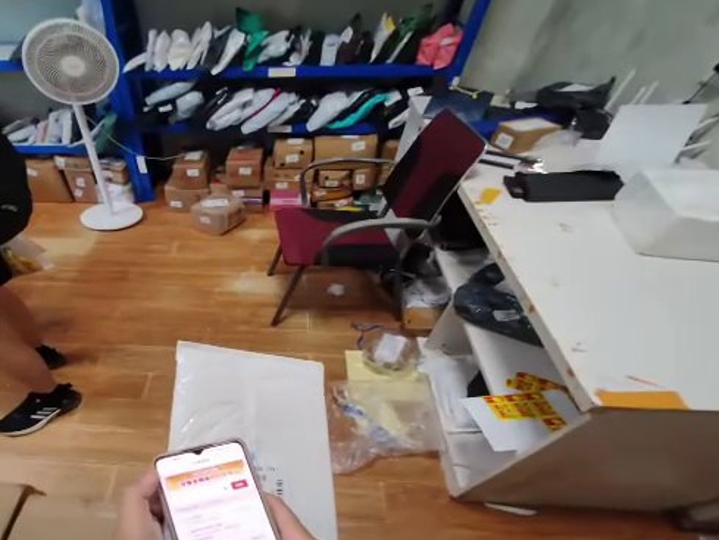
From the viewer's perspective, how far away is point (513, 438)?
3.671 feet

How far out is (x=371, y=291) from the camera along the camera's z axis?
2232 mm

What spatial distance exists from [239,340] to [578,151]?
4.333 ft

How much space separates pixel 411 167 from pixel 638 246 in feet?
2.608

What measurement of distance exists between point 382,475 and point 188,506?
1280 millimetres

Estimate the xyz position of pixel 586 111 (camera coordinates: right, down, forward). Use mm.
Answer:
(748, -710, 2083)

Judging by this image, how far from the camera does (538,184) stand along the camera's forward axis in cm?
146.7

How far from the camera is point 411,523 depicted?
1.291 meters

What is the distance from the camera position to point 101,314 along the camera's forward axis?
171.1 centimetres

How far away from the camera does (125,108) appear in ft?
7.055

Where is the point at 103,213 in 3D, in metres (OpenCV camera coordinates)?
(-1.408, -0.443, 2.407)

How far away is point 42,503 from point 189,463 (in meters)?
1.198

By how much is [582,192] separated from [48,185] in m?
2.553

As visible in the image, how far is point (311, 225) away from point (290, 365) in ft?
5.030

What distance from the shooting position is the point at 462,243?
183.7 cm

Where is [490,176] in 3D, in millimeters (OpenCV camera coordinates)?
(333, -324, 1506)

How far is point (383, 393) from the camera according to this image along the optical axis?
5.375 feet

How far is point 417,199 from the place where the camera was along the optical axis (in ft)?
5.399
